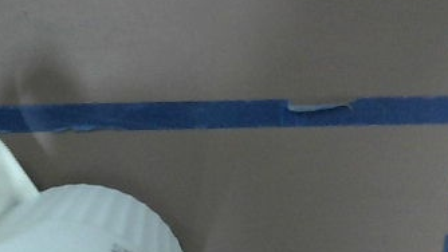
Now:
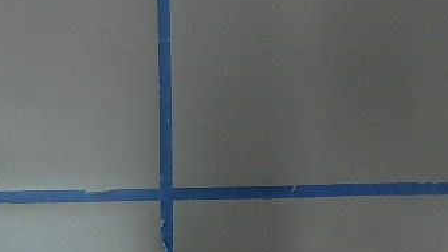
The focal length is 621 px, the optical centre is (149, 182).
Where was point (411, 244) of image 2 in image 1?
out of view
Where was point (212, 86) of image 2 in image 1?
out of view
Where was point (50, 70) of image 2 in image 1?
out of view
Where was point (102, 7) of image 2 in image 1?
out of view
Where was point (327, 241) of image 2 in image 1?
out of view
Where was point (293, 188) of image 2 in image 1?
out of view
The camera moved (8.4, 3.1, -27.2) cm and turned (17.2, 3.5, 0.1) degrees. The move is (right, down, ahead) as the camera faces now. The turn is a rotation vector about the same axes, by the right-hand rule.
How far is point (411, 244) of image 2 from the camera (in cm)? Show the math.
Same point in image 1: out of view, so can't triangulate
Depth by eye ~ 49.4 cm
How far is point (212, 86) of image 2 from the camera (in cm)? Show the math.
Same point in image 1: out of view, so can't triangulate
Depth by eye ~ 48.5 cm
